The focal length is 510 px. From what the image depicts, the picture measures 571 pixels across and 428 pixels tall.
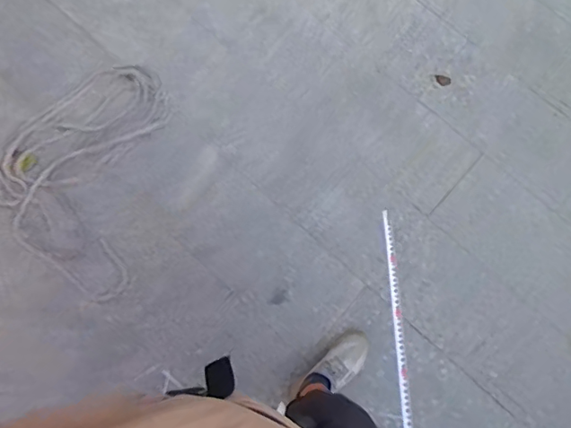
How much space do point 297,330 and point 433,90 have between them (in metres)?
0.90

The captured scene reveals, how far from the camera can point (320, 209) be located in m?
1.61

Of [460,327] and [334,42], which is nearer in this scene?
[460,327]

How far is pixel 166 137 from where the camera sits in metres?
1.71

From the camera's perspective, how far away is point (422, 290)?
1539 millimetres

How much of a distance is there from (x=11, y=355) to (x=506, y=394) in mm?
1482

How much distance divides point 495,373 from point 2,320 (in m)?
1.50

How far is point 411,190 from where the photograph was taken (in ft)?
5.27

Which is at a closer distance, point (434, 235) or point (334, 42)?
point (434, 235)

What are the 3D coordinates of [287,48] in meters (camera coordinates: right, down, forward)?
(0.011, -0.564, 1.745)

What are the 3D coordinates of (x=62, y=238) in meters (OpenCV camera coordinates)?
(-0.693, 0.077, 1.663)

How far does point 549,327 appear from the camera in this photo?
1.48m

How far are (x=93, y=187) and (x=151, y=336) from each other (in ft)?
1.67

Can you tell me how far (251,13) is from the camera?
1.77 meters

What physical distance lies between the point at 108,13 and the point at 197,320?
1046mm

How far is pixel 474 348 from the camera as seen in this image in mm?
1488

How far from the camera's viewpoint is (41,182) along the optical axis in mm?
1679

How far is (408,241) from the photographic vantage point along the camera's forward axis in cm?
155.9

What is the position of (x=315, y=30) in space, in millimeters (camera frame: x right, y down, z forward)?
(106, -630, 1747)

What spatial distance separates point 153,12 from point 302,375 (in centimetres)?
129.7
